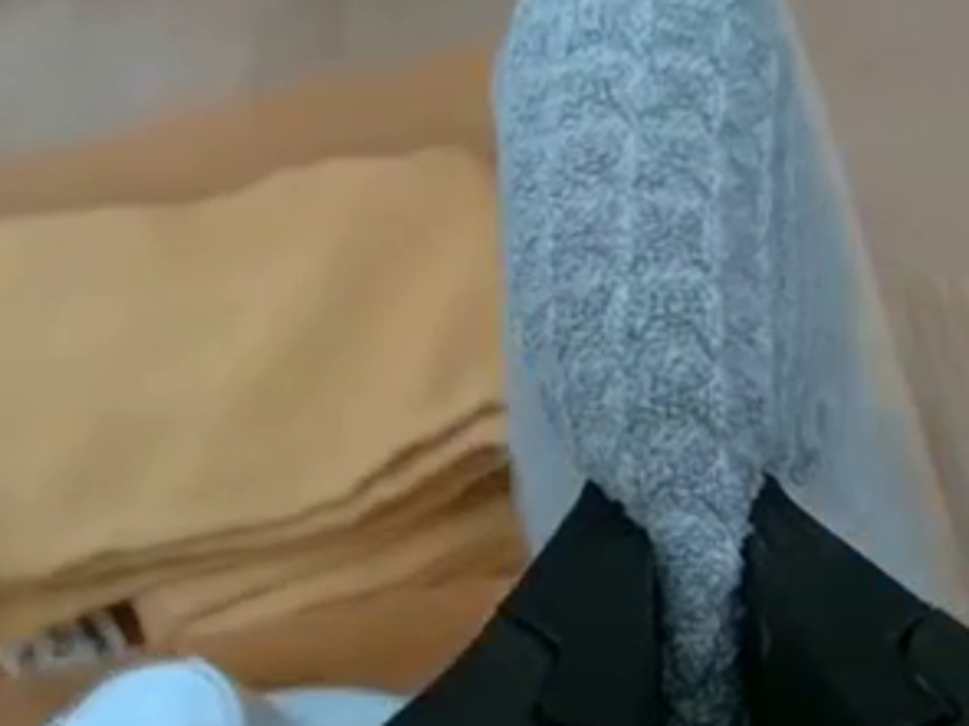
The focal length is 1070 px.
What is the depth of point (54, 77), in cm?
47.6
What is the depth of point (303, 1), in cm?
47.9
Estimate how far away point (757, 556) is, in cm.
8.6
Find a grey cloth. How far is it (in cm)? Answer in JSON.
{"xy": [668, 202], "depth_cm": 9.7}
